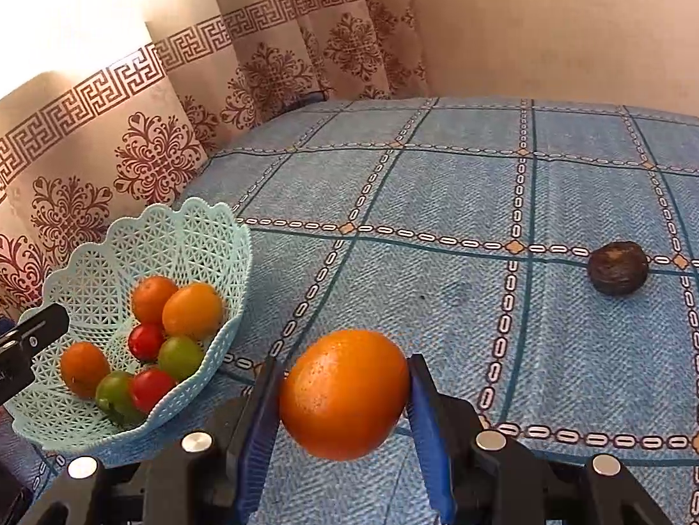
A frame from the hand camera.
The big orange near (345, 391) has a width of 0.033 m.
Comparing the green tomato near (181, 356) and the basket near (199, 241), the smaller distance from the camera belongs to the green tomato.
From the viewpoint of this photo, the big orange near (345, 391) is 0.100 m away.
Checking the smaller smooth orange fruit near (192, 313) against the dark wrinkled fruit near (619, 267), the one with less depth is the dark wrinkled fruit.
